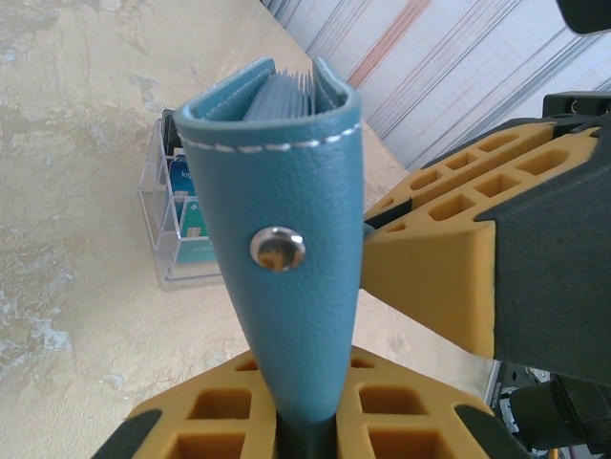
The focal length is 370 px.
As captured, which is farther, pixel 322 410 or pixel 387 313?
pixel 387 313

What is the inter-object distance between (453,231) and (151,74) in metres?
0.424

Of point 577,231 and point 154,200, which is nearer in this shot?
point 577,231

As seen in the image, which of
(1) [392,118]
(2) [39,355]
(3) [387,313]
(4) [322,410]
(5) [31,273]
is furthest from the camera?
(1) [392,118]

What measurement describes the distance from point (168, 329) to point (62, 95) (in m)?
0.233

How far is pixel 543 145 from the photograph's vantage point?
9.6 cm

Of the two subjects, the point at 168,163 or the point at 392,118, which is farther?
the point at 392,118

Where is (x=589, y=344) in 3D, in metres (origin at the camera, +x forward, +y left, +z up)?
(0.083, -0.065, -0.027)

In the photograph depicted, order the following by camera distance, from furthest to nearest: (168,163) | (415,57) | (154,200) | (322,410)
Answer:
(415,57)
(154,200)
(168,163)
(322,410)

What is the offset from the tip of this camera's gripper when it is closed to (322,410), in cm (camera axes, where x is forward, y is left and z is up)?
(-3.6, -0.2, 0.5)

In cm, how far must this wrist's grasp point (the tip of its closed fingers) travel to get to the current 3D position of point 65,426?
19.1

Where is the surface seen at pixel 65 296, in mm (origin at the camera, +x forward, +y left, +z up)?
(242, 155, -46)

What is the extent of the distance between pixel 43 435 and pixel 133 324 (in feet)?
0.251

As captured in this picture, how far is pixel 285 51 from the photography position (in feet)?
2.119

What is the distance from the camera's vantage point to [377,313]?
1.332ft

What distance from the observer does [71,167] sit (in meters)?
0.295

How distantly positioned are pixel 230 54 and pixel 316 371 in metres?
0.560

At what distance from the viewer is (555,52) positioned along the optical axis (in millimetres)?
542

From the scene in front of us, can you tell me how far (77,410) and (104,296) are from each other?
0.072m

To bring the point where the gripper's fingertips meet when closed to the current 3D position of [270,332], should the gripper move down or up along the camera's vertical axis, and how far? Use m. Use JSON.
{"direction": "up", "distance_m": 0.020}

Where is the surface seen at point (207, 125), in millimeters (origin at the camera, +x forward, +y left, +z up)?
(42, 11, 11)

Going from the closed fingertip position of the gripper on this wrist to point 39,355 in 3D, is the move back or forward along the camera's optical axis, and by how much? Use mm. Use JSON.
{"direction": "forward", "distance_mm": 124}

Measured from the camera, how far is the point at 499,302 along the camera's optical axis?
0.082 metres

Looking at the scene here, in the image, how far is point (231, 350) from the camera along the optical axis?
288mm

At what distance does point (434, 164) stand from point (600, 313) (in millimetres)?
63

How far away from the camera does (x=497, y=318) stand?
0.083m

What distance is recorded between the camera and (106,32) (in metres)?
0.408
